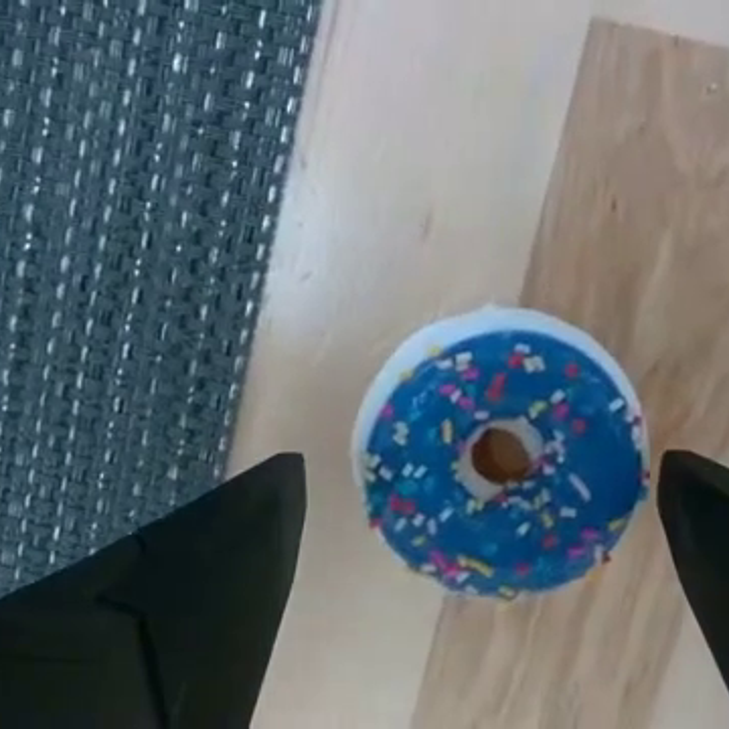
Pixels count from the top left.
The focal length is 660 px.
<question>Before grasping the small blue donut located at <501, 545>, what lateral and vertical alignment move is needed?</question>
<answer>right by 0.002 meters; down by 0.007 meters</answer>
